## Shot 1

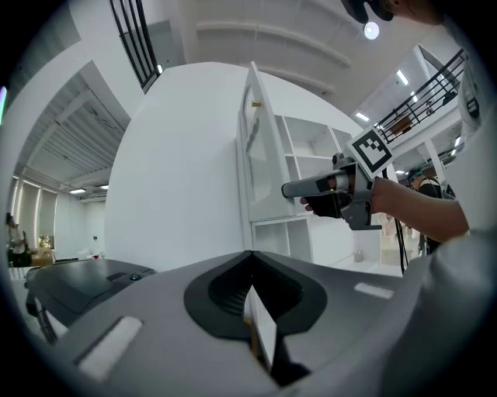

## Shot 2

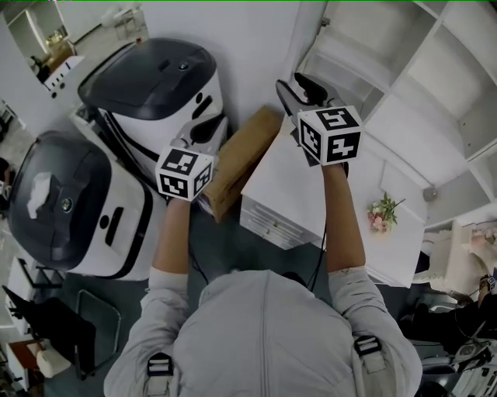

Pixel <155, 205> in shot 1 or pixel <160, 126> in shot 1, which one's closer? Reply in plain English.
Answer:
Between pixel <160, 126> in shot 1 and pixel <155, 205> in shot 1, the lens is nearest to pixel <155, 205> in shot 1.
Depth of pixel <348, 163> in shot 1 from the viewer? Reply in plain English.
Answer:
From the look of it, pixel <348, 163> in shot 1 is 15 cm from the camera.
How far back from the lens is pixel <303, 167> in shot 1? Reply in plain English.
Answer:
The photo places pixel <303, 167> in shot 1 at a depth of 73 cm.
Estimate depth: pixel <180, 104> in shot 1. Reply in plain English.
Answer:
In camera coordinates, pixel <180, 104> in shot 1 has a depth of 85 cm.
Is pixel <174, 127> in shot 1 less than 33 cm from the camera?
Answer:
no
